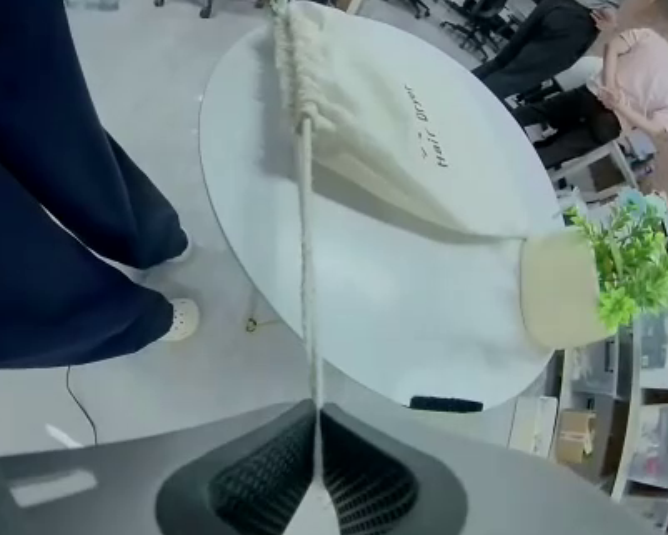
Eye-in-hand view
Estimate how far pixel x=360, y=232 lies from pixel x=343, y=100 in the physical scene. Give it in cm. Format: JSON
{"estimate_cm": 9.9}

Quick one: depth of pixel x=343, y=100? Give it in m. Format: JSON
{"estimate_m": 0.166}

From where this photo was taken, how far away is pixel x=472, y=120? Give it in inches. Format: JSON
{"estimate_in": 10.8}

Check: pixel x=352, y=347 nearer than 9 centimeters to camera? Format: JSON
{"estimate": false}

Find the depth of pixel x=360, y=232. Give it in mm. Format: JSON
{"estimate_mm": 168}

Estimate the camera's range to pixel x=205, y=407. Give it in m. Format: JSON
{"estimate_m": 0.617}

